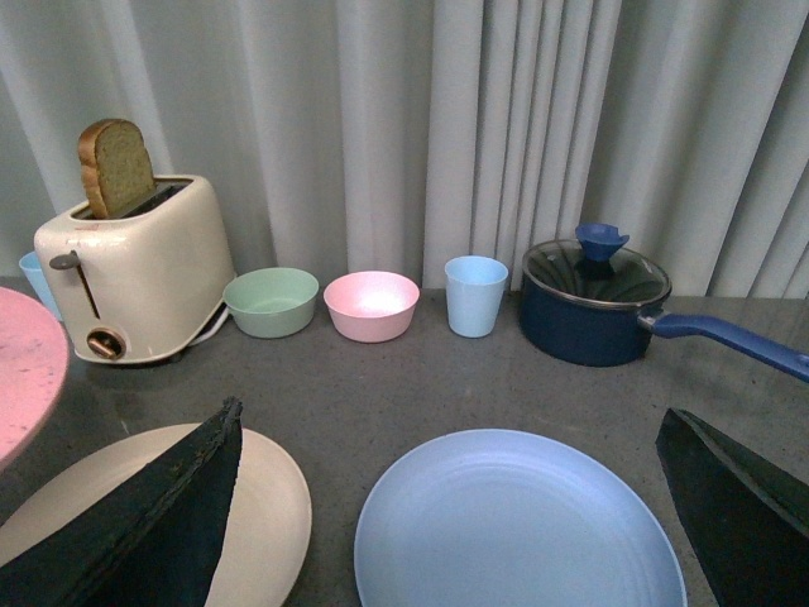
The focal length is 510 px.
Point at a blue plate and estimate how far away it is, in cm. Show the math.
Pixel: (518, 524)
Endpoints: (359, 517), (655, 517)
Span in the image = 655 - 359 = 296 px
Physical span ≈ 22.0 cm
Distance from the camera = focal length * physical span / span in the image = 510 * 22.0 / 296 = 37.9 cm
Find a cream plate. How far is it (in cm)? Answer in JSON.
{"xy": [272, 495], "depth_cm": 39.8}
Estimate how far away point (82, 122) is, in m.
0.652
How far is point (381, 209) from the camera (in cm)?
66.8
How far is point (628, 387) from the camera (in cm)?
54.6
